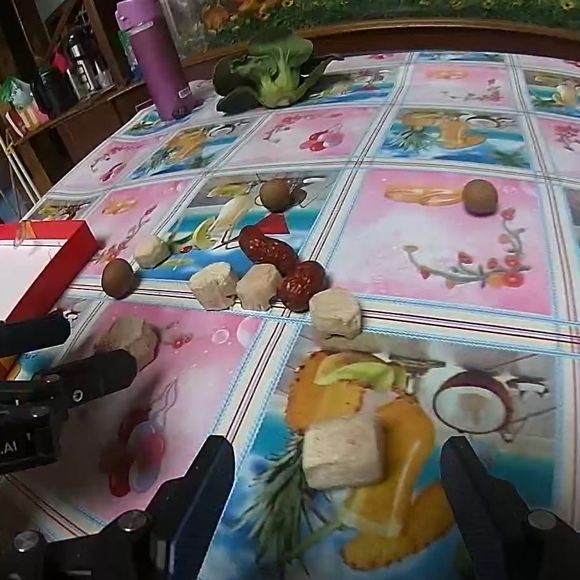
If the gripper traveled in a straight line from the camera to each object, which trip would be shorter, the pale chunk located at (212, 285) or the purple bottle located at (151, 40)? the pale chunk
Advising a photographer using on-camera flash on two matching objects: which risks being overexposed, the purple bottle located at (151, 40) or the pale chunk? the pale chunk
If the camera were level and pointing due south, would the purple bottle located at (151, 40) be toward the east or west? east
If a waterline drawn on the image rose steadily from its bottom edge, which of the purple bottle located at (151, 40) or the pale chunk would it reach first? the pale chunk
